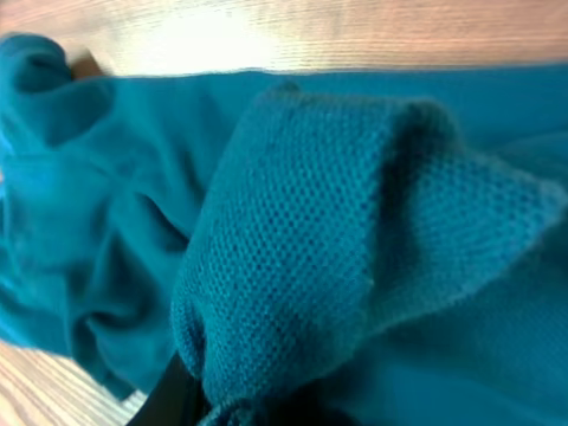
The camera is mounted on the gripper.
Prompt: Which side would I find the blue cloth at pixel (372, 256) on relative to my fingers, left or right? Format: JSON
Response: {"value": "right"}

